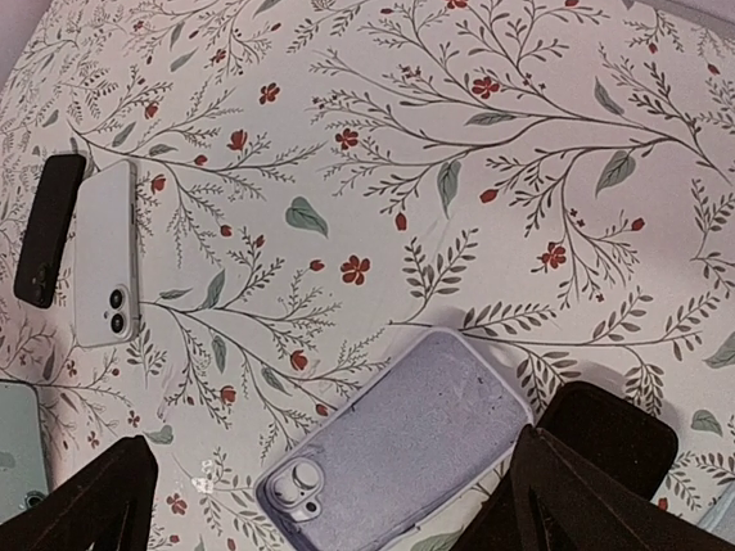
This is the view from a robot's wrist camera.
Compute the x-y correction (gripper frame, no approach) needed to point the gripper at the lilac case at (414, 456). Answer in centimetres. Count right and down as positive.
+4.5, +10.1
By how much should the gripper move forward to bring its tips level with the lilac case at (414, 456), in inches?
3.0
